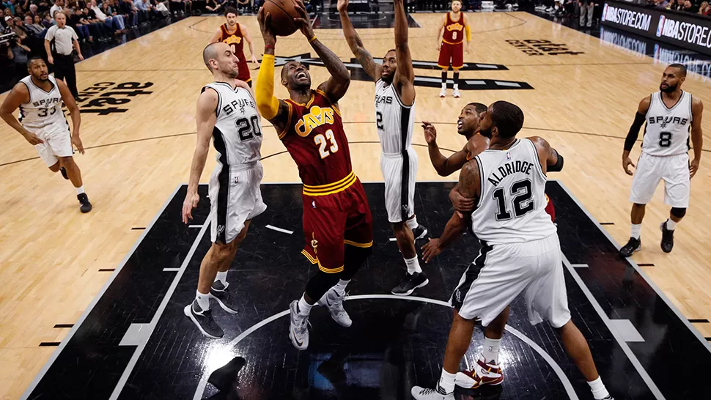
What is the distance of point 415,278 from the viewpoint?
16.2ft

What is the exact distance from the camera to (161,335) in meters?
4.41

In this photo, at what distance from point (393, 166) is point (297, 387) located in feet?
6.82

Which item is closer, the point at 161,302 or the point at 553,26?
the point at 161,302

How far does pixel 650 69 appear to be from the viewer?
13.3 meters

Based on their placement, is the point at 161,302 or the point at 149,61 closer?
the point at 161,302

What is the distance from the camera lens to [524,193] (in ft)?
10.4

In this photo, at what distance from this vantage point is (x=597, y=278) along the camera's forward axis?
5051 millimetres

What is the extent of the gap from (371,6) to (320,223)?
25.7 m

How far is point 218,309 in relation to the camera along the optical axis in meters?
4.74

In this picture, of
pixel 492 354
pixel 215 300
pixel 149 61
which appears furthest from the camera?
pixel 149 61

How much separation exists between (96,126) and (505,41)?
12950 mm

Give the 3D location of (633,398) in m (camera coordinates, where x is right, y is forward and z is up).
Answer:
(1.82, 3.66, -1.30)

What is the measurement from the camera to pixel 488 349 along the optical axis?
149 inches

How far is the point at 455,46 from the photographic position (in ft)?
36.5

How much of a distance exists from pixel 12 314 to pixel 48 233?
163 centimetres

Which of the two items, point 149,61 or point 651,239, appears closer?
point 651,239

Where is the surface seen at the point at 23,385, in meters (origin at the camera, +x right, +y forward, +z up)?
(-2.34, 3.93, -1.31)

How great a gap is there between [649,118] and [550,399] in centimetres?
286

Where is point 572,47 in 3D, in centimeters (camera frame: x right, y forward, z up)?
(641, 1647, 448)

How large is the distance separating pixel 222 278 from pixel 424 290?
177cm

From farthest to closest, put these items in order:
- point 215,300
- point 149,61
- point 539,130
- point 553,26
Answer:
1. point 553,26
2. point 149,61
3. point 539,130
4. point 215,300

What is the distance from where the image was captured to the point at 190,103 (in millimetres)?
11297
